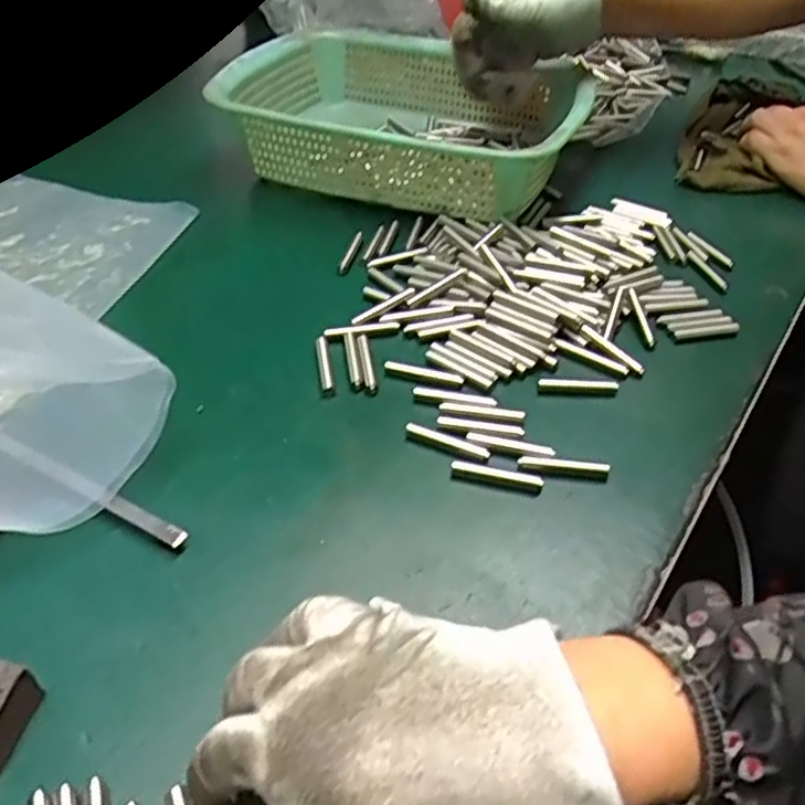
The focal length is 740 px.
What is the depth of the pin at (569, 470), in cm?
39.0
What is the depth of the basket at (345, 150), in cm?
62.9
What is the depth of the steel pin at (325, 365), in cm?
44.5
